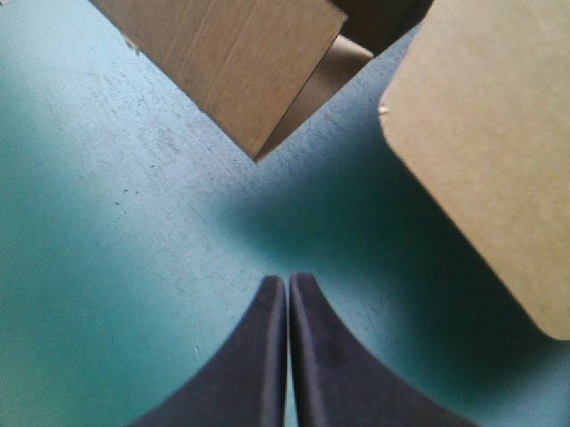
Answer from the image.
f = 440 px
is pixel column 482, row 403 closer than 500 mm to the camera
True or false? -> true
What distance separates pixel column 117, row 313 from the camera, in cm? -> 28.5 cm from the camera.
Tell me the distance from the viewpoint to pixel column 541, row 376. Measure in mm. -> About 234 mm.
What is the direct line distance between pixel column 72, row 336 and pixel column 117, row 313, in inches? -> Straight line: 1.1 in.
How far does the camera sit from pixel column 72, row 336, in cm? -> It's roughly 27.8 cm from the lens.
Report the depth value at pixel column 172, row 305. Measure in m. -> I'd estimate 0.284 m.
